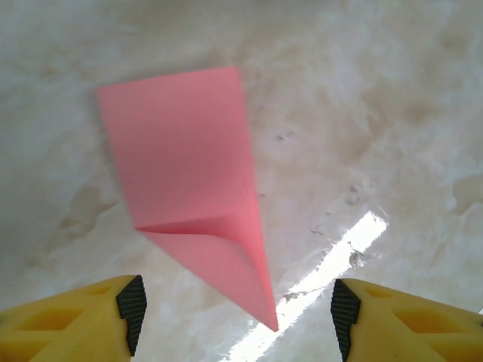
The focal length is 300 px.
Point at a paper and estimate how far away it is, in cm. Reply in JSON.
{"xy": [176, 127], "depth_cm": 22.2}
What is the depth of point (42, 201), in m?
0.220
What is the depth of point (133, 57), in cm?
23.0
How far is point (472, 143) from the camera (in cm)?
25.0
